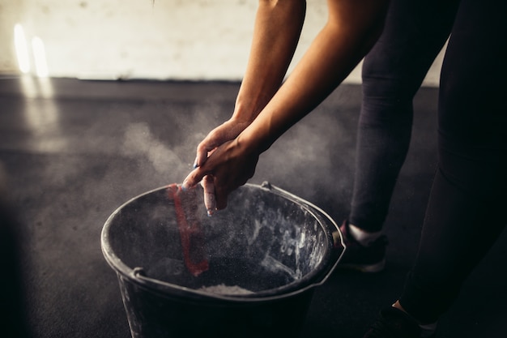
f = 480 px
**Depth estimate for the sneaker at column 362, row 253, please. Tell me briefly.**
Close to 4.1 ft.

